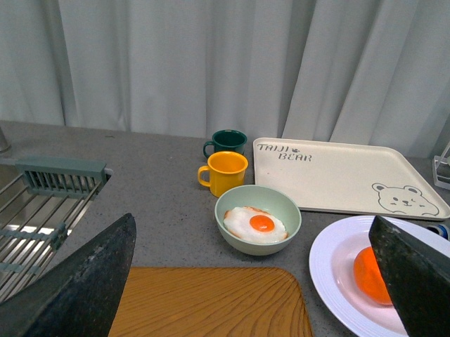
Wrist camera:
What would it take, sideways and vertically, for the arm to point at the plate at (335, 249)?
right: 15.8 centimeters, down: 24.5 centimeters
Compute the distance between the fingertips and the bowl at (268, 199).
39.7 centimeters
Find the depth of the plate at (335, 249).
42.3 centimeters
